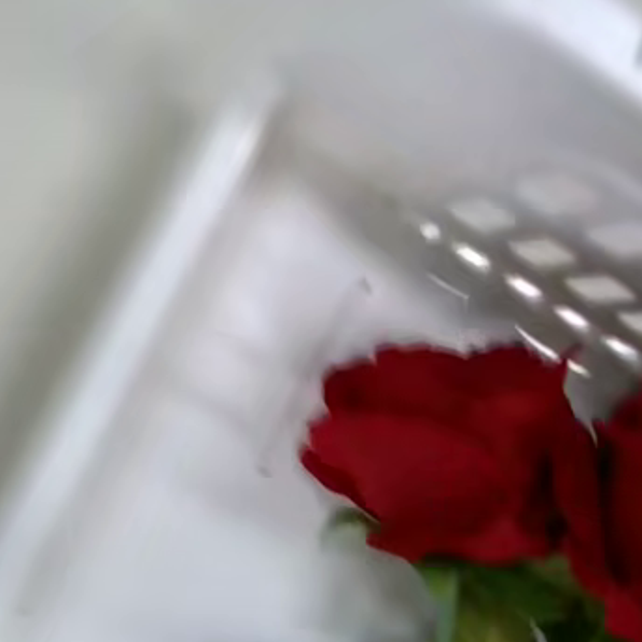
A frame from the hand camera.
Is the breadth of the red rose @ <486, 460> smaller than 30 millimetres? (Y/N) N
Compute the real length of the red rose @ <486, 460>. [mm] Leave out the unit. 86
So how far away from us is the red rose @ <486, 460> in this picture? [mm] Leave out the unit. 190
